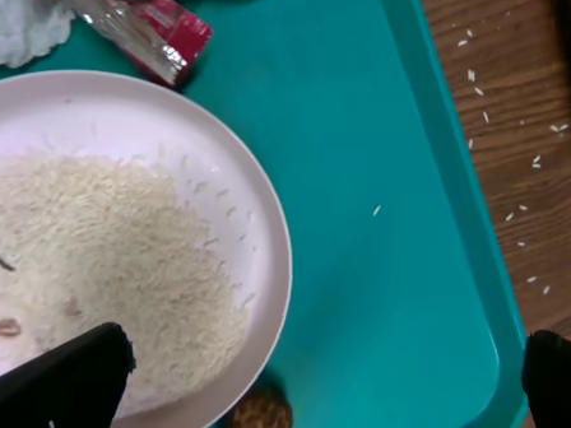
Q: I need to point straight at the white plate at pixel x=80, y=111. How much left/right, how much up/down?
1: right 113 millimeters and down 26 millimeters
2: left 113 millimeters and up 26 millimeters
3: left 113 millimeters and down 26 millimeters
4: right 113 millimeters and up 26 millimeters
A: 2
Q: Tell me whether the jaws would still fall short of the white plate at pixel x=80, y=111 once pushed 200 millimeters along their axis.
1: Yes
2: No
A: 2
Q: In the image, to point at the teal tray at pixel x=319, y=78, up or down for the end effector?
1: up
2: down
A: 1
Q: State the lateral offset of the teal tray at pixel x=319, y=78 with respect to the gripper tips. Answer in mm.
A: Left 4 millimeters.
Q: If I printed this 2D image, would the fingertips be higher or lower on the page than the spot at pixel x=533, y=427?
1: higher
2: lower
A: 1
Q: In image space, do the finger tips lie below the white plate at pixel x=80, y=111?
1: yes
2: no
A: 1
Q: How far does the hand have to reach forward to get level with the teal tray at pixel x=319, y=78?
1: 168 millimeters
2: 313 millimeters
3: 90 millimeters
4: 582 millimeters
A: 1
